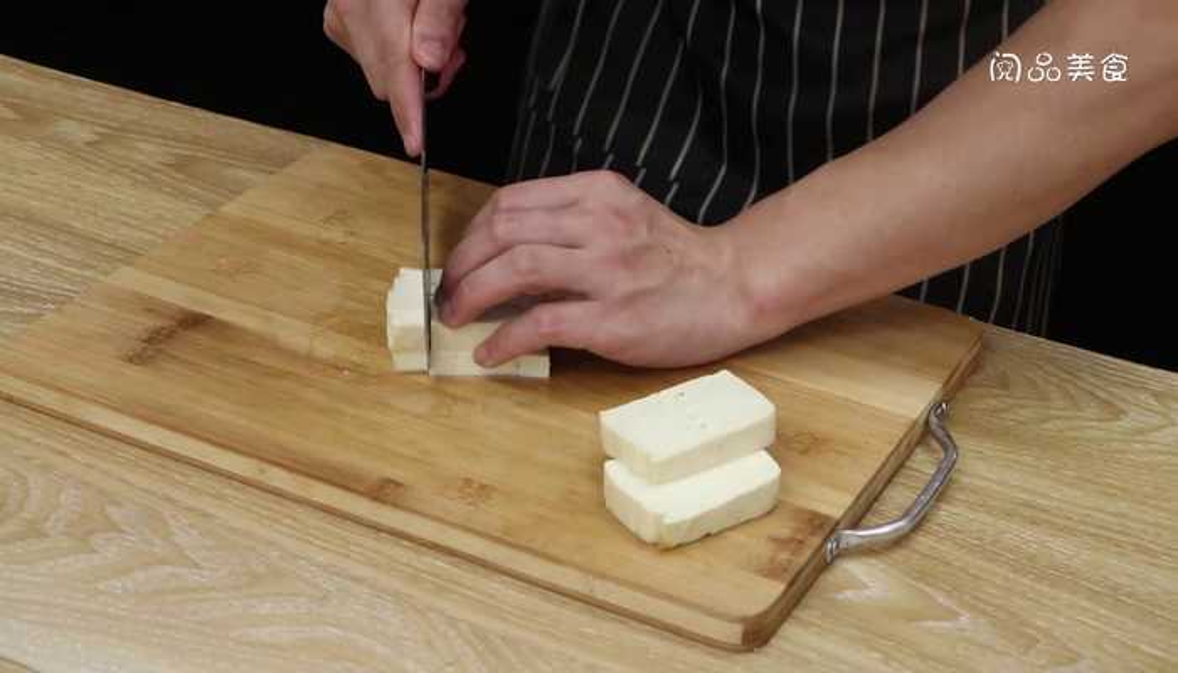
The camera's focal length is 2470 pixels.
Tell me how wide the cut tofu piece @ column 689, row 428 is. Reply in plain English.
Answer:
The cut tofu piece @ column 689, row 428 has a width of 0.05 metres.
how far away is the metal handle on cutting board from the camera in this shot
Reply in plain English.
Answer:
The z-distance from the camera to the metal handle on cutting board is 1.35 metres.
